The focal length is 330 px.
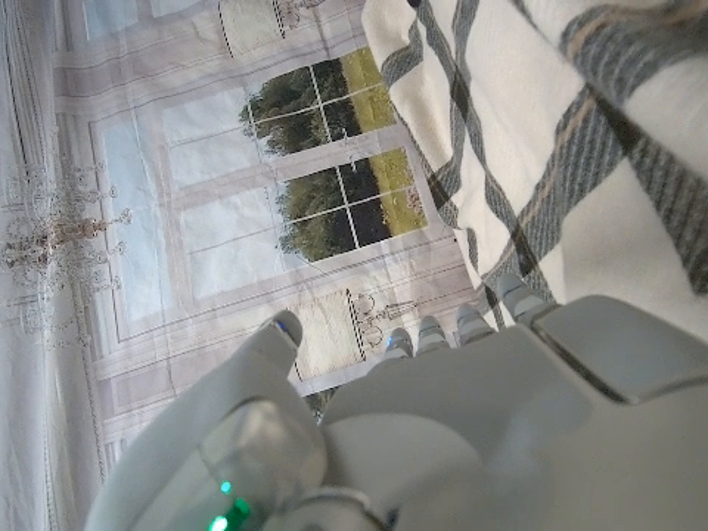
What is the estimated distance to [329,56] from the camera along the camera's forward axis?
0.636 m

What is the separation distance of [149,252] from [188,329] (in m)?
0.149

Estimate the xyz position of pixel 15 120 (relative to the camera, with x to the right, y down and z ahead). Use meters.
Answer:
(-0.637, -0.253, 0.692)

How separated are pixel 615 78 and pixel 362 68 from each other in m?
0.603

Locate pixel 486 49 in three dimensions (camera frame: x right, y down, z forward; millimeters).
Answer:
(97, -143, 233)

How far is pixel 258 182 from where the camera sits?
1.994ft

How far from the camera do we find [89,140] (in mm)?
670

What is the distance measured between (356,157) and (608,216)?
1.605 feet

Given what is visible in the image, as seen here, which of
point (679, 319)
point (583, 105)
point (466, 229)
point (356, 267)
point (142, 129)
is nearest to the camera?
point (679, 319)

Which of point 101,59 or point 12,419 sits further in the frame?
point 101,59

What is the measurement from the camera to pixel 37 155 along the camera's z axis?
2.218 feet

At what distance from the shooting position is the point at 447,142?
0.428 m

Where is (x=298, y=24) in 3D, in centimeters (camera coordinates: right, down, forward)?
(-10.2, -42.5, 65.3)

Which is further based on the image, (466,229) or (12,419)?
(12,419)

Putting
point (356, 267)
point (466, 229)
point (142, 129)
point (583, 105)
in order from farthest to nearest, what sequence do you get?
point (142, 129), point (356, 267), point (466, 229), point (583, 105)

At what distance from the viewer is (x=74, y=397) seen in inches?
22.83

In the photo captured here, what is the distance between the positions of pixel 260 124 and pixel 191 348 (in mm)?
383

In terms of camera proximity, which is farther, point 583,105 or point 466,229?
point 466,229

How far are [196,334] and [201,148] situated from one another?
0.310 metres

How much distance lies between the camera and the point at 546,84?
0.177 m

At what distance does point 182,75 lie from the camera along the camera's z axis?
2.196 feet

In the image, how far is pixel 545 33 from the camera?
0.127 metres

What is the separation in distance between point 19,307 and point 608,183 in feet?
2.815
